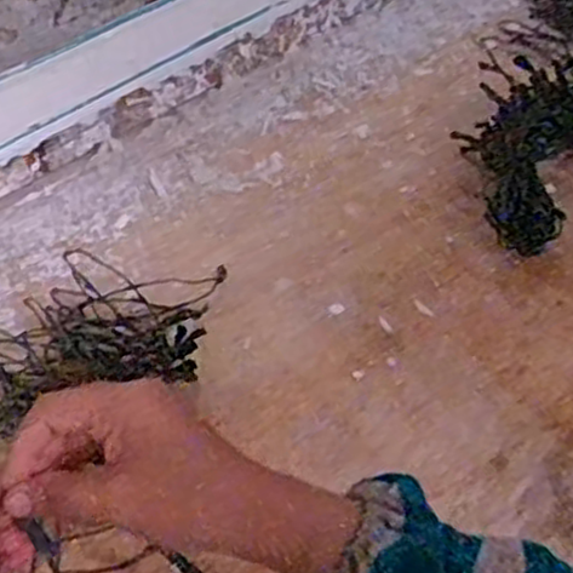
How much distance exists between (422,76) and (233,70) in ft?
0.58

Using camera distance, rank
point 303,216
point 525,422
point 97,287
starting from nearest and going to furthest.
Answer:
1. point 525,422
2. point 97,287
3. point 303,216

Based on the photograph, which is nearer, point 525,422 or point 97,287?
point 525,422

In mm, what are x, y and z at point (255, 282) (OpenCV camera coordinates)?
(-23, -4, 618)

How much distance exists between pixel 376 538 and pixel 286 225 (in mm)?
300

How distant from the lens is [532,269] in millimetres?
614

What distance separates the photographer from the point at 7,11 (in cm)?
247.0

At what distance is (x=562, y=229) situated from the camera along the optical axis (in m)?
0.64

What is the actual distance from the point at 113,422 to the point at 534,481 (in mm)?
243

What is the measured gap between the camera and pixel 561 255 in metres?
0.62

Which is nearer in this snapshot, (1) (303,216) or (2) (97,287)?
(2) (97,287)

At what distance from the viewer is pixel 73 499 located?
1.331 ft

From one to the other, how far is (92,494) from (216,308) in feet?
0.69

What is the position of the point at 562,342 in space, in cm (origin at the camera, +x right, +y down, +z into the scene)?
(17.6, 3.2, 58.3)

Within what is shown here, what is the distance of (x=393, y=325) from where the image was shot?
23.20 inches

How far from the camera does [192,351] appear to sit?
557 millimetres

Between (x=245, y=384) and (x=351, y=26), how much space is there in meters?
0.41

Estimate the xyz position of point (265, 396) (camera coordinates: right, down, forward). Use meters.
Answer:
(-0.014, 0.066, 0.558)

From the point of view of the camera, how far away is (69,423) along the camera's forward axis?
407mm

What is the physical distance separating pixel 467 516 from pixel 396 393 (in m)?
0.08

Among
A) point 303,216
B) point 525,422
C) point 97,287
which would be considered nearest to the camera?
point 525,422

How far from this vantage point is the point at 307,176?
0.69 metres
